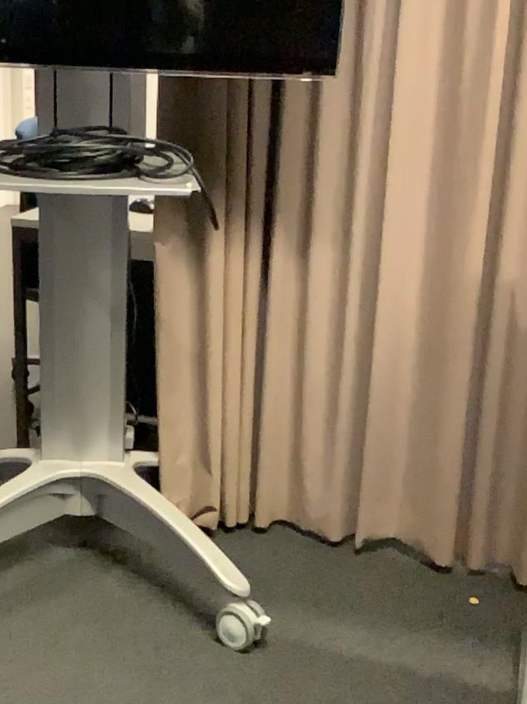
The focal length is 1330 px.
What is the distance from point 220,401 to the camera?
136 inches

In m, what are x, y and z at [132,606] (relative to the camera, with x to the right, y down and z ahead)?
(-0.31, 0.60, 3.12)

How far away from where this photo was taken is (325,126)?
3.24 metres

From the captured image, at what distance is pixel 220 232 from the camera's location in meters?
3.33

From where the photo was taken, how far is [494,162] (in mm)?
3148

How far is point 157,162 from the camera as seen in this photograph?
289 cm

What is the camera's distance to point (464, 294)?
3238mm

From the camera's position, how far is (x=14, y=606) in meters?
3.07

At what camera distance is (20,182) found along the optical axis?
2829 mm

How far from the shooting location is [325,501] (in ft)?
11.4

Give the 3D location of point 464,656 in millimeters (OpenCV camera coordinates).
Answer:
(443, 676, 2977)
